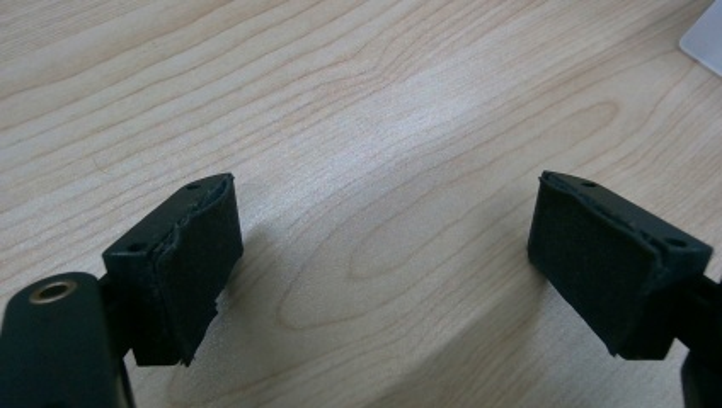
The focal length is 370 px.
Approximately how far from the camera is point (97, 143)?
0.11 metres

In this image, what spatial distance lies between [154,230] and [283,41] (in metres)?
0.09

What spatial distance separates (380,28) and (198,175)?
0.08 meters

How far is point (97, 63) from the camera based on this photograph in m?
0.13

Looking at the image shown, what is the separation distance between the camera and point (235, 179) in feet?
0.36

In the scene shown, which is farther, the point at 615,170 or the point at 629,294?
the point at 615,170

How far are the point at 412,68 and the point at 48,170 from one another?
118 mm

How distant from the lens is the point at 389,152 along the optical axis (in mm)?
113

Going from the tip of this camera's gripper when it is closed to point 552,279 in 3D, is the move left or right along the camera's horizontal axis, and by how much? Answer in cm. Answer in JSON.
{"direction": "right", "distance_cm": 3.4}

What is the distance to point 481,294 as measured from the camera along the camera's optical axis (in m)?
0.10

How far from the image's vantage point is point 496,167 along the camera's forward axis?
11.2cm

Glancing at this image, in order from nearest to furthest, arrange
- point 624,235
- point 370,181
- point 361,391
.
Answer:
point 624,235, point 361,391, point 370,181

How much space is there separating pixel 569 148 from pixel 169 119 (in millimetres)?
127

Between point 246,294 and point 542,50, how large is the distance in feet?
0.42

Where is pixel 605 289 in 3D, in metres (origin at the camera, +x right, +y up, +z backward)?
(0.045, -0.016, -0.068)

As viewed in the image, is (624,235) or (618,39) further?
(618,39)

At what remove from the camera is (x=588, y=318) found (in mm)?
73

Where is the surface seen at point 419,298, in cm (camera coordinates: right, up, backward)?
(1.5, -2.4, -9.5)

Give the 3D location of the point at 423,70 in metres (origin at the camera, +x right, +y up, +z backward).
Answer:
(0.021, 0.046, -0.127)

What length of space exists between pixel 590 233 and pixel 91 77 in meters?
0.15

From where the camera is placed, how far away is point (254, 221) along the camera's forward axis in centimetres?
10.4

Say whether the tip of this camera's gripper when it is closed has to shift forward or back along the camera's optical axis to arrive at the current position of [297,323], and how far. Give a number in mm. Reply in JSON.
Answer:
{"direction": "back", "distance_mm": 19}

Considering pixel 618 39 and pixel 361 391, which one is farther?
pixel 618 39

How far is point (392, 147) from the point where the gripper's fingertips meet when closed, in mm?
20

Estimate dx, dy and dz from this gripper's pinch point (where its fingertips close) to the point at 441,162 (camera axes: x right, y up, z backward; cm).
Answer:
(1.5, 1.5, -0.1)

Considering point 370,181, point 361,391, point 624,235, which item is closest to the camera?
point 624,235

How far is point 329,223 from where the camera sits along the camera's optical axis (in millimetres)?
104
